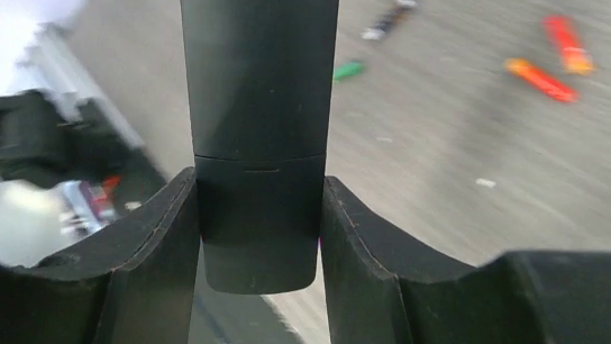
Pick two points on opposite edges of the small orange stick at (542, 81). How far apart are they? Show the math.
True size ≈ 5.0 cm
Opposite edges: (507, 59), (573, 100)
Apparent size = √((573 − 507)² + (100 − 59)²) = 78 px
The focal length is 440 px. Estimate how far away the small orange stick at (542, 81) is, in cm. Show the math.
Depth = focal length × true size / apparent size = 440 × 5.0 / 78 = 28.2 cm
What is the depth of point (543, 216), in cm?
28.1
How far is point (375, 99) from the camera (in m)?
0.36
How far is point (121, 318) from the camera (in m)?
0.07
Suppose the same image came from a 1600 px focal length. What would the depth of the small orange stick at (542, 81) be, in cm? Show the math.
Depth = focal length × true size / apparent size = 1600 × 5.0 / 78 = 102.6 cm
